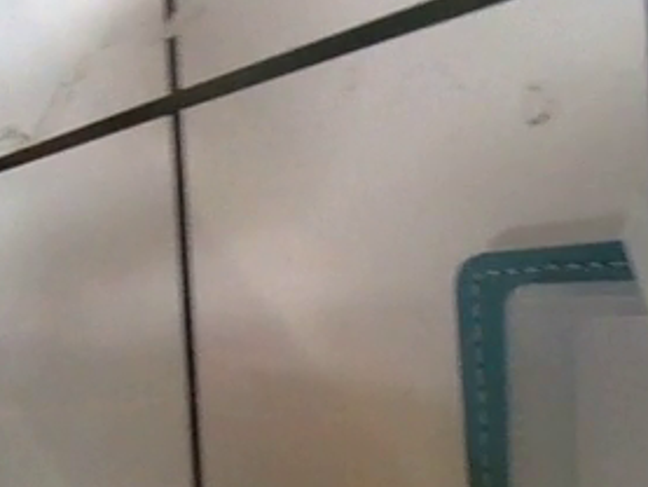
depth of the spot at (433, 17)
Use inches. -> That's 5.6 inches.
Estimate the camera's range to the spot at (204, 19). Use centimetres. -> I'd estimate 18.2 centimetres.
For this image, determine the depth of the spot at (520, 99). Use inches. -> 5.2 inches, roughly.
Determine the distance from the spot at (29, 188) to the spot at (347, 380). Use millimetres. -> About 114 millimetres, straight-line.
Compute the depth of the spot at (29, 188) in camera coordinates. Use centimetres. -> Its depth is about 23.1 centimetres.
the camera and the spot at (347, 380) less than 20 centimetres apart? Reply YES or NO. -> YES
